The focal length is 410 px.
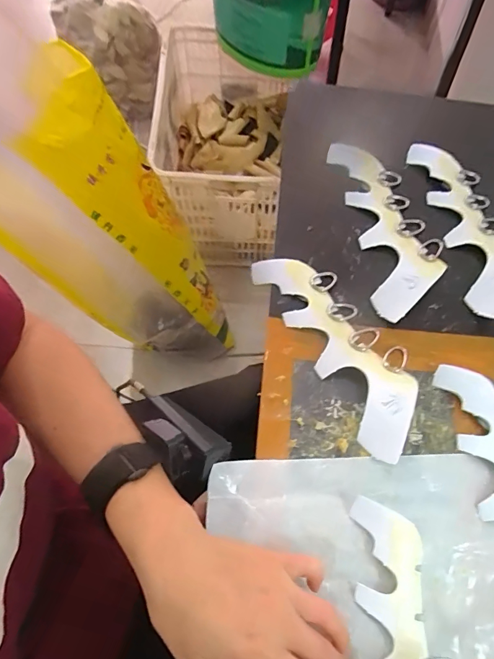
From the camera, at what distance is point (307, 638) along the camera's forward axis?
22.2 cm

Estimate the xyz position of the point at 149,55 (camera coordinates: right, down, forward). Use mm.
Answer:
(-298, -846, 1614)

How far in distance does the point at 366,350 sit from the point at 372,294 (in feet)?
0.212

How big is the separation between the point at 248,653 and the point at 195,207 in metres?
1.147

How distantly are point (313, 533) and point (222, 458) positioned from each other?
91 millimetres

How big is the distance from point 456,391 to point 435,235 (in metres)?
0.182

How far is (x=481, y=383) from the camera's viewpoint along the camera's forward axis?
0.344m

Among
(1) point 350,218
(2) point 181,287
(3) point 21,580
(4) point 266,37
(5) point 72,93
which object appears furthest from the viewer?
(4) point 266,37

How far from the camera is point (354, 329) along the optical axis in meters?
0.388

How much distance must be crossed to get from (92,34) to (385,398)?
1708 mm

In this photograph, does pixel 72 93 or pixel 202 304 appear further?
pixel 202 304

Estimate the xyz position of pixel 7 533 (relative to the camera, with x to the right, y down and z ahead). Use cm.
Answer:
(-14.5, 12.9, 24.7)

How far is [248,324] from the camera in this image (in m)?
1.283

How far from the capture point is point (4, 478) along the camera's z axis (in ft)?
0.811

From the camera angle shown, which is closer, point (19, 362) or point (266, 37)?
point (19, 362)

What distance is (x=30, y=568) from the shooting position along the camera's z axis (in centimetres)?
26.8

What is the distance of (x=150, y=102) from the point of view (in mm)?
1698

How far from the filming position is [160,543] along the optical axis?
235 millimetres

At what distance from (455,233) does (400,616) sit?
37.5cm

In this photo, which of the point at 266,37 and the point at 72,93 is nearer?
the point at 72,93

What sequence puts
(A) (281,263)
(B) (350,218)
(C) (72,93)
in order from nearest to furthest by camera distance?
(A) (281,263) < (B) (350,218) < (C) (72,93)

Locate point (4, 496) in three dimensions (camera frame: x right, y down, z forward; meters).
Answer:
(-0.143, 0.104, 0.246)

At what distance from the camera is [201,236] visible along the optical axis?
1.312m
